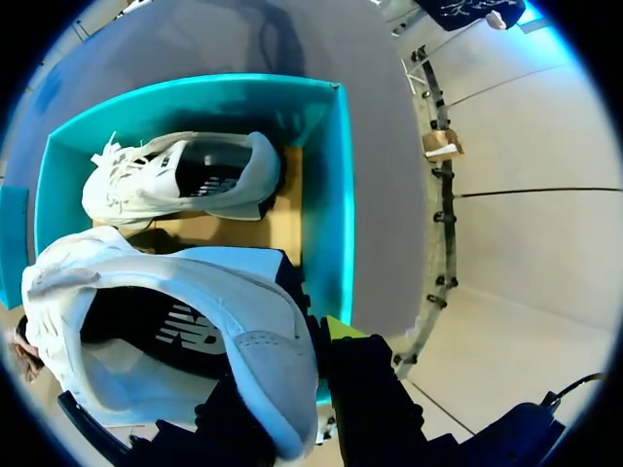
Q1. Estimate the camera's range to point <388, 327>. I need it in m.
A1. 0.335 m.

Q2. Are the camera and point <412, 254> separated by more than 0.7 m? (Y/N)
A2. N.

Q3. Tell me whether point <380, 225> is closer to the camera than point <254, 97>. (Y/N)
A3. N.

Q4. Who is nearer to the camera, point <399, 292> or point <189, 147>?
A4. Point <189, 147>.

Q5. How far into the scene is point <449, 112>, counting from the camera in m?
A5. 1.170 m.

